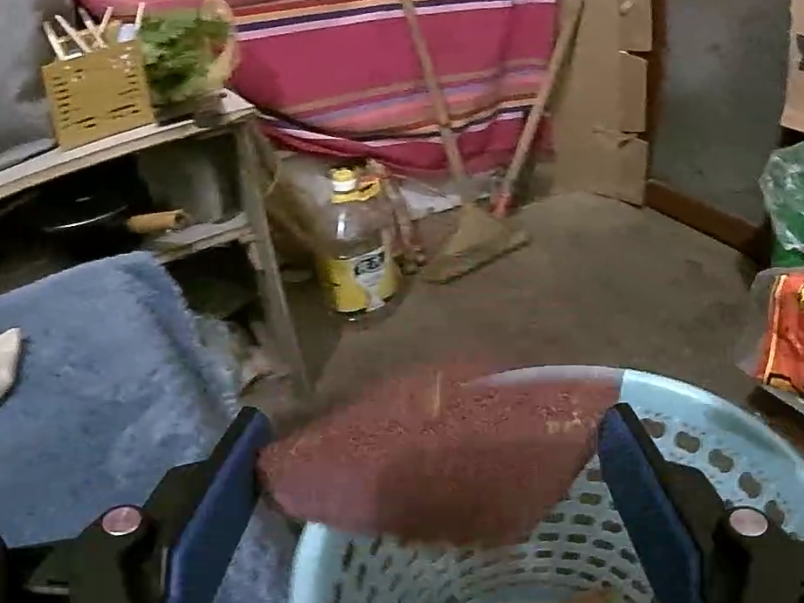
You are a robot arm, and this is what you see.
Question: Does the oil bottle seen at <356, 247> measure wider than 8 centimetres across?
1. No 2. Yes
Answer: 2

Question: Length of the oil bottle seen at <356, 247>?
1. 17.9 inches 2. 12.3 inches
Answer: 2

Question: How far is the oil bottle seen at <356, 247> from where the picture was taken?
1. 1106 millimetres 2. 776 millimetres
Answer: 1

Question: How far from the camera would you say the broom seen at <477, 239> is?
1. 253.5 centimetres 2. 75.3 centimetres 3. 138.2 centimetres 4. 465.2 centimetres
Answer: 3

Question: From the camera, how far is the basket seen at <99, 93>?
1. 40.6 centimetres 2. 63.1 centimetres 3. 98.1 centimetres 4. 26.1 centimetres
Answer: 2

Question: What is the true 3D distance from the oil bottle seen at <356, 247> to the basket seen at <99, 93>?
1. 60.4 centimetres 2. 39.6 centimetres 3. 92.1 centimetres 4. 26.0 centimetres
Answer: 1

